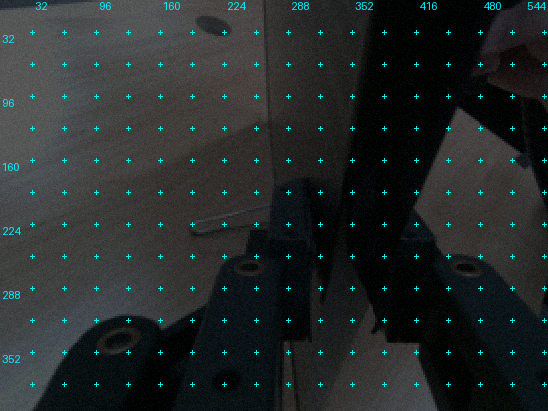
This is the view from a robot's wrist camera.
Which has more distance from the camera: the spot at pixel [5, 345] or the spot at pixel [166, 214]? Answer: spot at pixel [166, 214]
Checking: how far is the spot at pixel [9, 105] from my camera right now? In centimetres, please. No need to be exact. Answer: 32
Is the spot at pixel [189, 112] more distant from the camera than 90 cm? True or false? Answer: False
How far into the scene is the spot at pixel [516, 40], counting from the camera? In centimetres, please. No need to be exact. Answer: 17
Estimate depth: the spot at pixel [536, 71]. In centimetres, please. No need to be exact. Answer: 22
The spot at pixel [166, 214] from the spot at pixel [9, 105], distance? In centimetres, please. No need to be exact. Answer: 16
